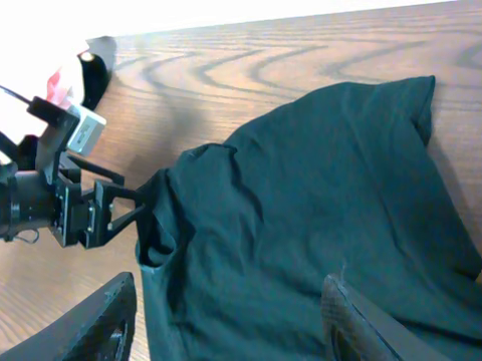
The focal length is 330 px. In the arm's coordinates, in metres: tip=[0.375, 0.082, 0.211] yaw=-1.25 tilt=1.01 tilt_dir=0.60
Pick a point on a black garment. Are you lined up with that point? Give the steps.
Black garment: at (290, 205)
Where the gripper would land, going straight down: (335, 341)
Error right in the image ~ -0.025 m
Error up in the image ~ 0.127 m
Image right, in the arm's axes = (cos(yaw), sin(yaw)) = (cos(-1.25), sin(-1.25)) = (0.315, -0.949)
Image up, in the arm's axes = (-sin(yaw), cos(yaw)) = (0.949, 0.315)
Move = error right * image right + error up * image up = -0.025 * (0.315, -0.949) + 0.127 * (0.949, 0.315) = (0.113, 0.064) m
New position = tip + move = (0.375, 0.082) + (0.113, 0.064) = (0.488, 0.146) m
Distance to move = sqrt(0.113**2 + 0.064**2) = 0.130 m
Lined up (within 0.02 m)? 0.130 >= 0.02, so no
